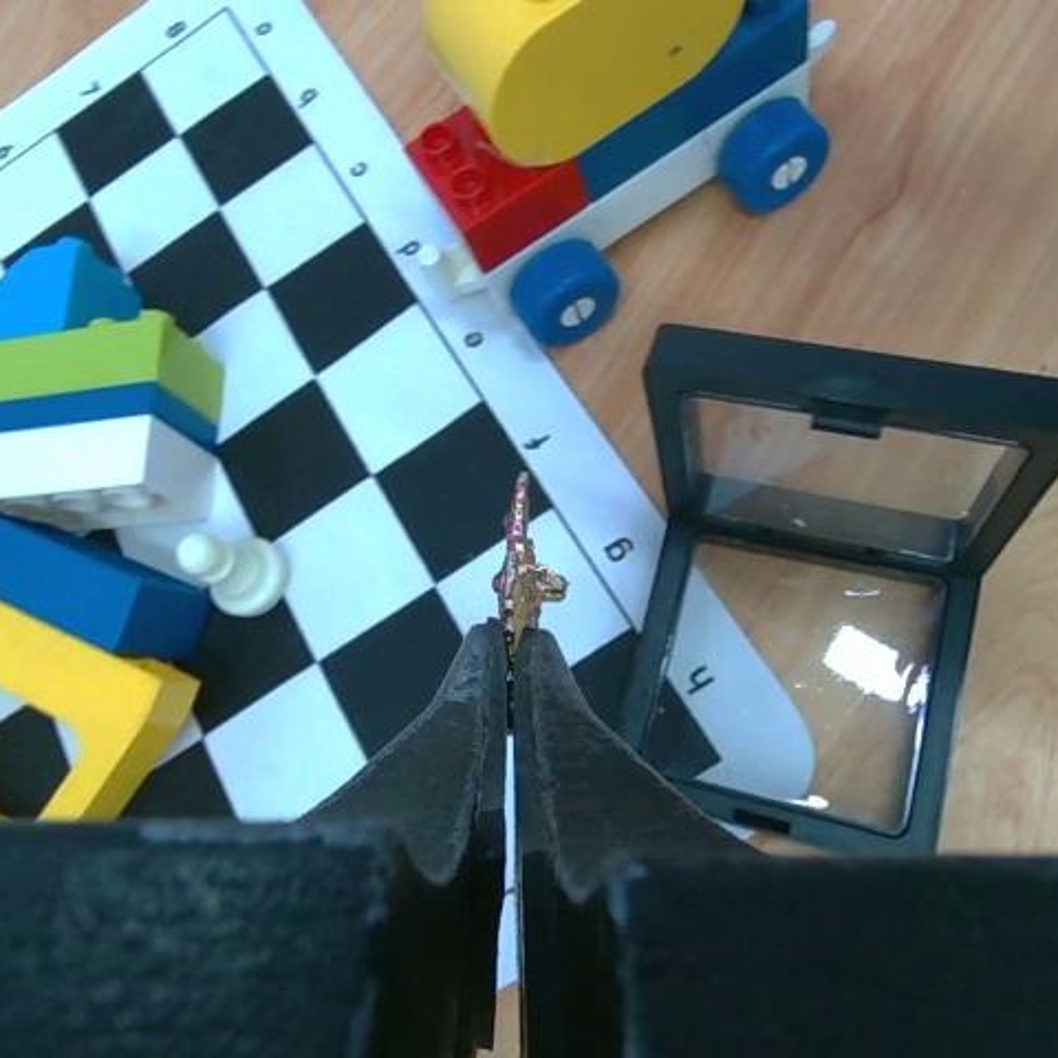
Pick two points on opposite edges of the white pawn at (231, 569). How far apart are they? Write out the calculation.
Real span ≈ 1.9 cm
Edge pixels: (226, 612), (235, 542)
Span in pixels = sqrt((235 - 226)^2 + (612 - 542)^2) = 71 px
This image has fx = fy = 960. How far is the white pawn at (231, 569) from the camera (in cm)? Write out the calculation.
Distance = focal length * real span / span in pixels = 960 * 1.9 / 71 = 25.7 cm
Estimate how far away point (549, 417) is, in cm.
25.1
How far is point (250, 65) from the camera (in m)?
0.32
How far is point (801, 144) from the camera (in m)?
0.23
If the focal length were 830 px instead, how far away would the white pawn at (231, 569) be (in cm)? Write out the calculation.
Distance = focal length * real span / span in pixels = 830 * 1.9 / 71 = 22.2 cm
